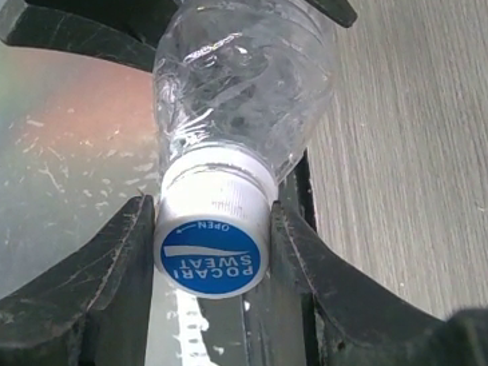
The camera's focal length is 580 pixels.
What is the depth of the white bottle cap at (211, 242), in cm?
14.6
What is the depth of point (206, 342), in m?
0.472
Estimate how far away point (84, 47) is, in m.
0.234
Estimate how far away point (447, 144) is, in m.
0.385
